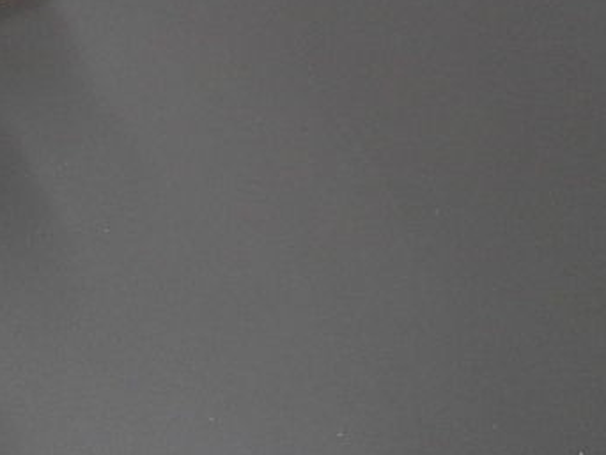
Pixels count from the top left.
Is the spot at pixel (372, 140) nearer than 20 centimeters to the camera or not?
no
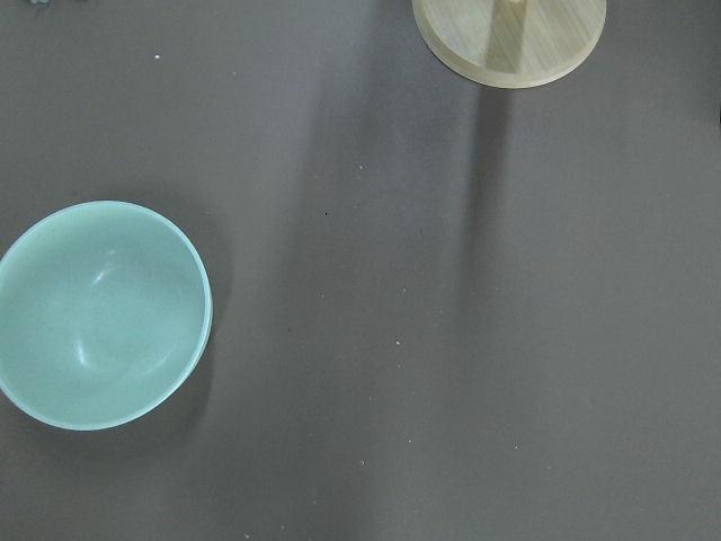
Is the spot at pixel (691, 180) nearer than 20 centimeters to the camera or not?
no
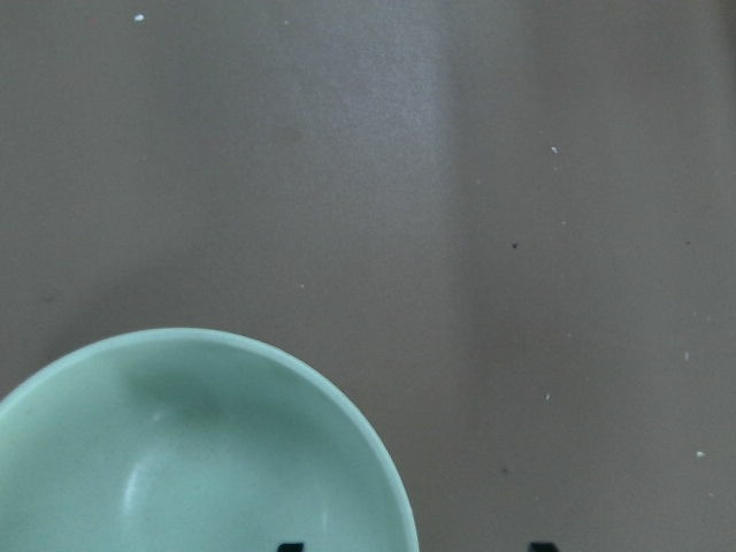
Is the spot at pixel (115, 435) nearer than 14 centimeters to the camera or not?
no
